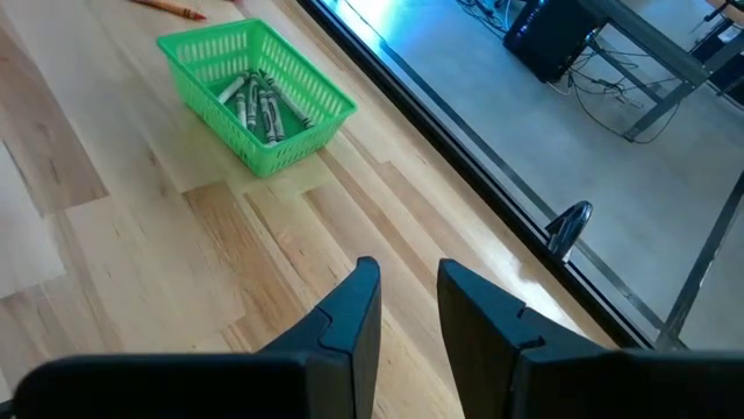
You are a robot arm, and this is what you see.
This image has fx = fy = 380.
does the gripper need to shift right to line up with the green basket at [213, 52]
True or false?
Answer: false
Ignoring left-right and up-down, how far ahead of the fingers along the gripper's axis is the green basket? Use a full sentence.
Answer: For the fingertips to be even with the green basket, the arm must advance 30.1 centimetres.
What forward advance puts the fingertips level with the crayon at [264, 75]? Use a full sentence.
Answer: The approach depth from the fingertips to the crayon at [264, 75] is about 34.1 centimetres.
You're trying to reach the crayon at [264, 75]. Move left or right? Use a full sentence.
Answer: The crayon at [264, 75] lies to the gripper's left.
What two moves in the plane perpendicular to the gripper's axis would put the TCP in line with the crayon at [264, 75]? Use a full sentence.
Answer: Aligning the claw with the crayon at [264, 75] in the gripper's frame takes 13.7 centimetres left and 4.9 centimetres up.
